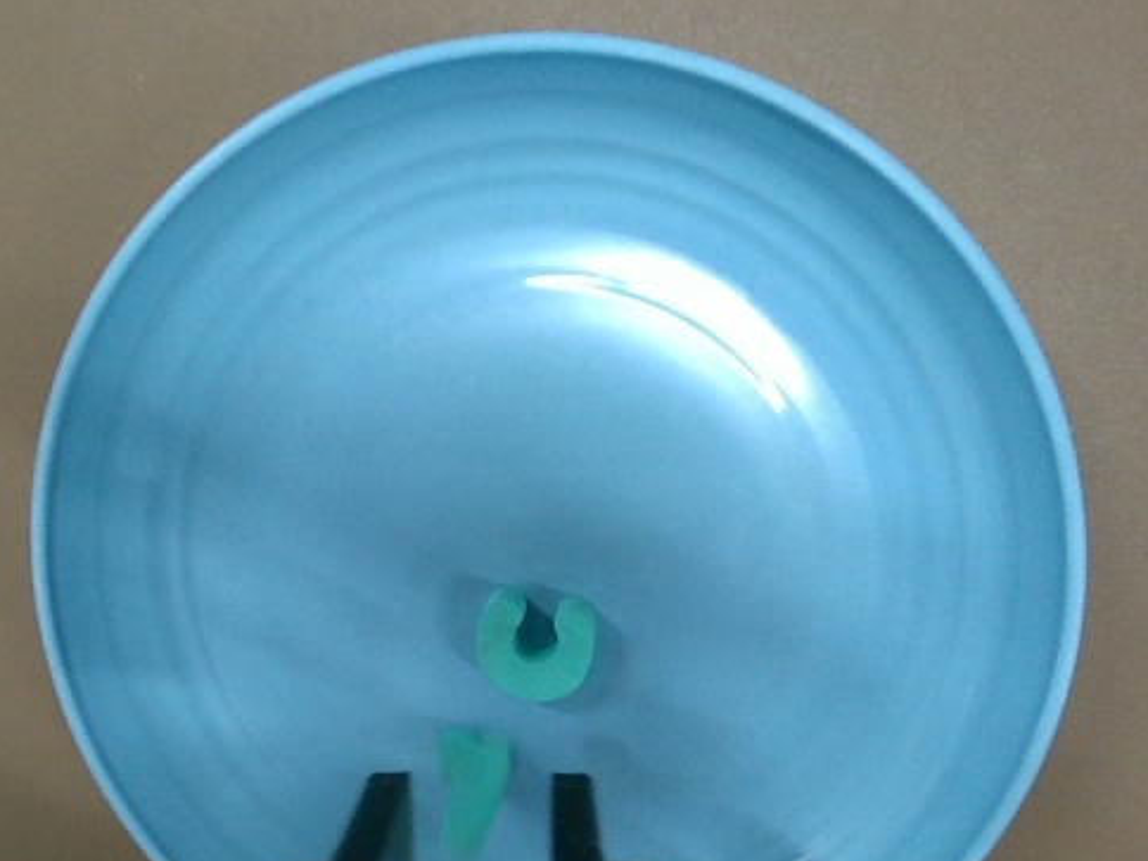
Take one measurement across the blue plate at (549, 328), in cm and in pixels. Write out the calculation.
Actual size: about 19.4 cm
Edge pixels: (46, 643), (1057, 405)
Size in the image = sqrt((1057 - 46)^2 + (643 - 405)^2) = 1039 px
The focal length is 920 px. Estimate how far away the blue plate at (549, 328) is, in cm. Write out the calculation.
Depth = focal length * actual size / size in the image = 920 * 19.4 / 1039 = 17.2 cm
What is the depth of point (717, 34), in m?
0.18
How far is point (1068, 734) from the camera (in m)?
0.19
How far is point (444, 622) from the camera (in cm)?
19.7
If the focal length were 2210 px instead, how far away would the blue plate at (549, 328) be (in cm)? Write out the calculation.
Depth = focal length * actual size / size in the image = 2210 * 19.4 / 1039 = 41.3 cm
